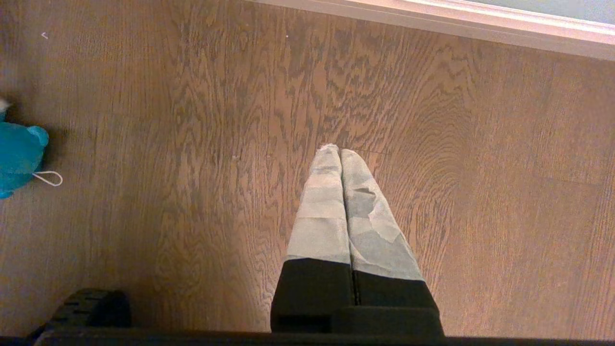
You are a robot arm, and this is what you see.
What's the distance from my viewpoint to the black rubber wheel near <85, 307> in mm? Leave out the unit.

469

